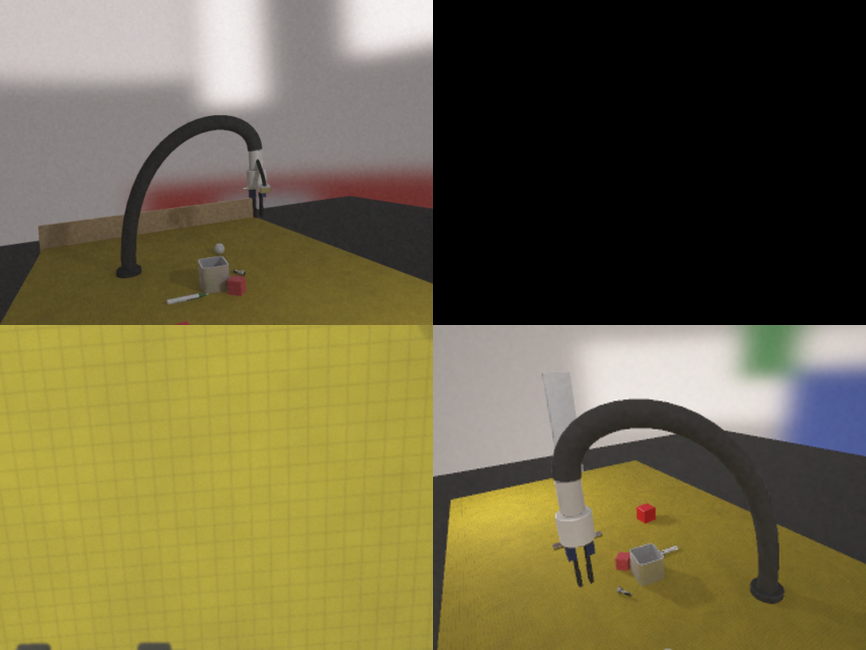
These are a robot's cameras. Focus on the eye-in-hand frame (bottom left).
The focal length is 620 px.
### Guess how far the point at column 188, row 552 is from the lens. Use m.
roughly 0.298 m

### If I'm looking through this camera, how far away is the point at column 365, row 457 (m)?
roughly 0.294 m

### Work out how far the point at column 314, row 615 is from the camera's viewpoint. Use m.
roughly 0.320 m

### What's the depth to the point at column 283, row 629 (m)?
roughly 0.321 m

